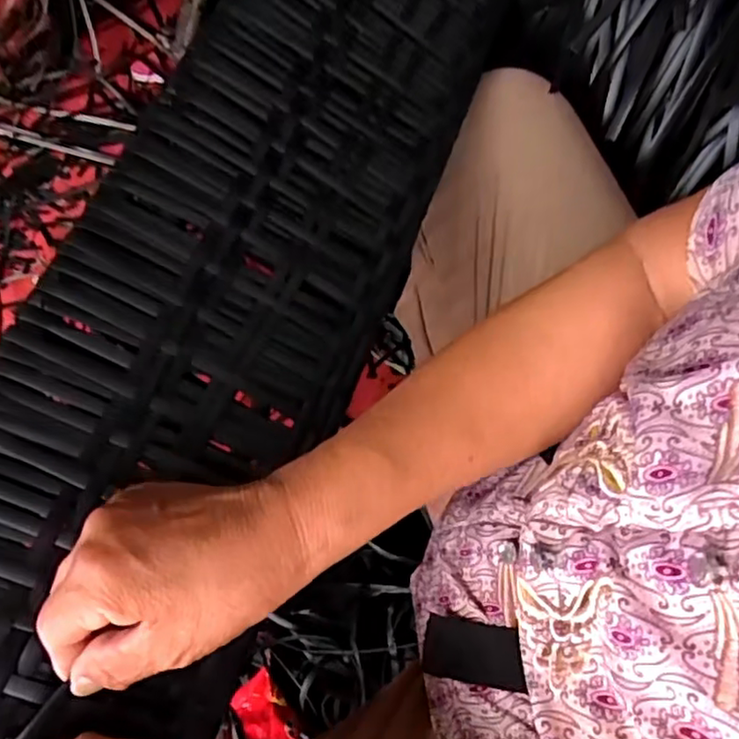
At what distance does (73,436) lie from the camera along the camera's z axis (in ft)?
1.091

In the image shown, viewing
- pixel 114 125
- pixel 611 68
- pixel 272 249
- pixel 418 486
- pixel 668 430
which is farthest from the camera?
pixel 114 125

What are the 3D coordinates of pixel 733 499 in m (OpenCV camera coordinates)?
(0.109, 0.040, 0.196)

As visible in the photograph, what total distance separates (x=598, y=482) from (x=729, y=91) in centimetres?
42.9

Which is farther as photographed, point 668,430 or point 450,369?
point 450,369

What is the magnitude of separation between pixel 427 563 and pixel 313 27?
38.5cm

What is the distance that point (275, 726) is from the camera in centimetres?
64.9

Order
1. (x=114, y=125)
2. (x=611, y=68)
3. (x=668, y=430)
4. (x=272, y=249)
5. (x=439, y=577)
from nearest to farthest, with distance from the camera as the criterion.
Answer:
(x=668, y=430) < (x=439, y=577) < (x=272, y=249) < (x=611, y=68) < (x=114, y=125)

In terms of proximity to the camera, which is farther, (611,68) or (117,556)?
(611,68)

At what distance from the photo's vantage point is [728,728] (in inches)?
6.96

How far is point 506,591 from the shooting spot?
32.1cm

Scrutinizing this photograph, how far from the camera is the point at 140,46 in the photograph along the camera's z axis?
123.6 cm

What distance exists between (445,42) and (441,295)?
197 mm

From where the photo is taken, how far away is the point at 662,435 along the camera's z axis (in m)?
0.226

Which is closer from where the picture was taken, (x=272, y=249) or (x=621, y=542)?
(x=621, y=542)

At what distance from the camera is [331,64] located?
0.499m

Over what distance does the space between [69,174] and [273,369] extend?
88.4 cm

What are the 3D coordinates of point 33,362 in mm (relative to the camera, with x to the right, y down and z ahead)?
(-175, -2, 335)

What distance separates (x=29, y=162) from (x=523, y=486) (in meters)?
1.060

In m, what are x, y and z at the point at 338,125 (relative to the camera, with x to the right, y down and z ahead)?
(-0.023, -0.166, 0.482)

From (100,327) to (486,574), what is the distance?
0.247 metres

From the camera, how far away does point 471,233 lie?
54.9cm

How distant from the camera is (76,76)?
116.6 centimetres
